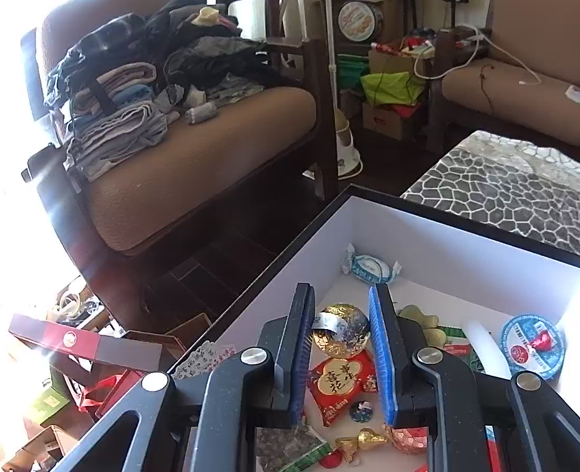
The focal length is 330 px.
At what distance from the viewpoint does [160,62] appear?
0.827 m

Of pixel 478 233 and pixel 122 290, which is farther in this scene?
pixel 122 290

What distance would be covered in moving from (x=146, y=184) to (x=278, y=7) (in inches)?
32.11

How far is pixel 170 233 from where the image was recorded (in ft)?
2.362

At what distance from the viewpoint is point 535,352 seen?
0.762ft

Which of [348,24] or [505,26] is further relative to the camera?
[348,24]

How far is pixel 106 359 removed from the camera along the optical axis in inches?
12.41

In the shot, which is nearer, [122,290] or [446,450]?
[446,450]

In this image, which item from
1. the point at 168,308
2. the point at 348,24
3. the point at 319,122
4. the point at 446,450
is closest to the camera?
the point at 446,450

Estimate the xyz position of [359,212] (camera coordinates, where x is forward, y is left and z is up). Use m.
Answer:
(0.356, -0.077, 0.025)

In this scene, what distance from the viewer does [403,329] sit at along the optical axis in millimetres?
92

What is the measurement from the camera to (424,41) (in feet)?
4.145

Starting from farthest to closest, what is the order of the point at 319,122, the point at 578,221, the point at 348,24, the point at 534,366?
the point at 348,24
the point at 319,122
the point at 578,221
the point at 534,366

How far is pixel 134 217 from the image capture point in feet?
2.060

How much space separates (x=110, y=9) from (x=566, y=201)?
140.2cm

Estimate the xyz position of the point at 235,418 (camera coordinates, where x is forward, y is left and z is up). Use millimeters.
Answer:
(61, 13, -39)

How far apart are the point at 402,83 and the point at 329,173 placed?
586 millimetres

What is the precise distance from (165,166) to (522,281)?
67.4cm

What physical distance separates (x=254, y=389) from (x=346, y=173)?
1.281 meters

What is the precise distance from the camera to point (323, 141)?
3.356 feet

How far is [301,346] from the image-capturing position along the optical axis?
0.088m

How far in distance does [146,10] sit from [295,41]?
0.581m

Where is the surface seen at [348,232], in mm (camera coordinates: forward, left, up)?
(374, -68, 4)
